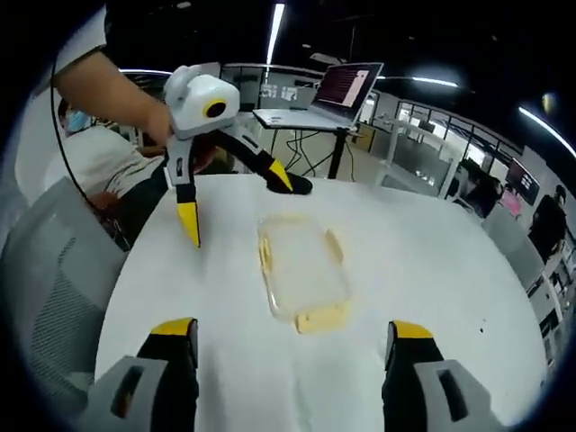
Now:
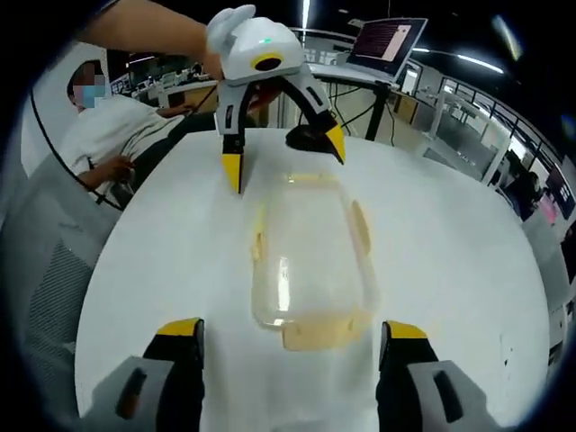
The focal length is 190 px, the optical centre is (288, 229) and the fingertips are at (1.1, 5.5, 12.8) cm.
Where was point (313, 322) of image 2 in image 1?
[316, 311]
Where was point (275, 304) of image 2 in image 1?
[287, 301]
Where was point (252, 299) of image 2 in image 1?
[269, 300]
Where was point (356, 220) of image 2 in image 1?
[330, 242]
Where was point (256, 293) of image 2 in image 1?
[273, 295]
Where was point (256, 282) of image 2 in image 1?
[270, 288]
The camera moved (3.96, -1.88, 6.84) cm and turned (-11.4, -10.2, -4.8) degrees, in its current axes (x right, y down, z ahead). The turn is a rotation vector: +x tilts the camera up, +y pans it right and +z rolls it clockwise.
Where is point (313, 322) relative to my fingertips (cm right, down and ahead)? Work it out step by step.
Same point in image 1: (316, 311)
Lens distortion: small
Corrected for the turn = (316, 311) rotated by (11.4, 10.2, 4.8) degrees = (344, 275)
Shift in y = 275 - 322 = -47 px
Pixels from centre = 275 - 229 = 46 px
Depth = (focal length * move down - pixels from centre * move ahead) / shift = (190 * (-1.88) - 46 * 6.84) / (-47) = (-357.2 - 314.64) / (-47) = -671.84 / (-47) = 14.3 cm
Right of the camera ≈ 2.0 cm
Down from the camera ≈ 7.7 cm
From the fingertips = (right, down, depth) - fingertips = (2.0, 7.7, 14.3) - (1.1, 5.5, 12.8) = (0.9, 2.2, 1.5) cm
Between the fingers? no
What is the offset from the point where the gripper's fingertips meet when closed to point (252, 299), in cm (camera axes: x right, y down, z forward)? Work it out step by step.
Same point in image 1: (269, 300)
Lens distortion: small
Corrected for the turn = (269, 300) rotated by (11.4, 10.2, 4.8) degrees = (299, 259)
Shift in x = 299 - 252 = 47 px
Pixels from centre = 299 - 288 = 11 px
Depth = (focal length * move right - pixels from centre * move ahead) / shift = (190 * 3.96 - 11 * 6.84) / 47 = (752.4 - 75.24) / 47 = 677.16 / 47 = 14.4 cm
Right of the camera ≈ -2.9 cm
Down from the camera ≈ 5.6 cm
From the fingertips = (right, down, depth) - fingertips = (-2.9, 5.6, 14.4) - (1.1, 5.5, 12.8) = (-4.0, 0.1, 1.6) cm
Between the fingers? no
